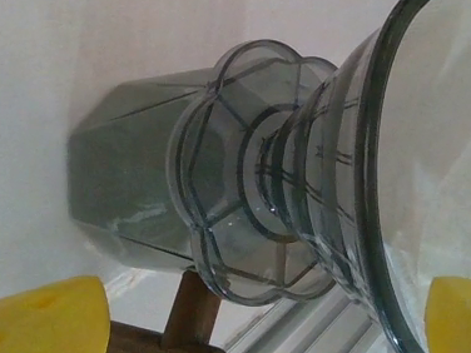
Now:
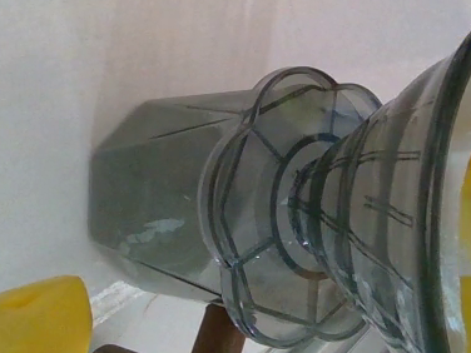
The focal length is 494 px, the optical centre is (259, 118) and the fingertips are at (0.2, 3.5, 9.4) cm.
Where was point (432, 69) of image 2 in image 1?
[375, 30]
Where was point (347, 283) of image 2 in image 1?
[309, 238]
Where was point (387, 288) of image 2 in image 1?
[336, 227]
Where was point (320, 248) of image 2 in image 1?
[284, 209]
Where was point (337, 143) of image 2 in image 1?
[297, 109]
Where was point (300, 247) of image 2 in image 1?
[268, 212]
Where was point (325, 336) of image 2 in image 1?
[294, 296]
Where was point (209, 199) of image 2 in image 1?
[177, 167]
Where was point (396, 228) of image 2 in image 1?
[341, 170]
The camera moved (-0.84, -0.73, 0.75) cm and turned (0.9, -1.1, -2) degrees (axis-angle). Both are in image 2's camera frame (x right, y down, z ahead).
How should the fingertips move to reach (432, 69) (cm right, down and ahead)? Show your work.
Same point in image 1: (375, 30)
Lens distortion: small
With the camera's turn undone = (375, 30) rotated by (-0.9, 1.1, 2) degrees = (388, 42)
Parallax in x = 388 - 432 = -44 px
Pixels from centre = 388 - 259 = 129 px
Depth = (focal length * move right - pixels from centre * move ahead) / parallax = (494 * (-0.84) - 129 * 0.75) / (-44) = (-414.96 - 96.75) / (-44) = -511.71 / (-44) = 11.6 cm
Right of the camera = (x - centre x) * depth / focal length = (432 - 259) * 11.6 / 494 = 4.1 cm
Down from the camera = (y - centre y) * depth / focal length = (69 - 118) * 11.6 / 494 = -1.2 cm
From the fingertips = (right, down, depth) - fingertips = (4.1, -1.2, 11.6) - (0.2, 3.5, 9.4) = (3.9, -4.7, 2.2) cm
If I closed now, would that point be between the fingertips? no
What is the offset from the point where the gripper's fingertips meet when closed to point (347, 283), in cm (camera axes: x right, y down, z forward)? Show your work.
Same point in image 1: (309, 238)
Lens distortion: small
With the camera's turn undone = (309, 238) rotated by (-0.9, 1.1, 2) degrees = (314, 248)
Parallax in y = 248 - 283 = -35 px
Pixels from centre = 248 - 118 = 130 px
Depth = (focal length * move down - pixels from centre * move ahead) / parallax = (494 * (-0.73) - 130 * 0.75) / (-35) = (-360.62 - 97.5) / (-35) = -458.12 / (-35) = 13.1 cm
Right of the camera = (x - centre x) * depth / focal length = (347 - 259) * 13.1 / 494 = 2.3 cm
Down from the camera = (y - centre y) * depth / focal length = (283 - 118) * 13.1 / 494 = 4.4 cm
From the fingertips = (right, down, depth) - fingertips = (2.3, 4.4, 13.1) - (0.2, 3.5, 9.4) = (2.1, 0.9, 3.7) cm
If I closed now, would that point be between the fingertips? no
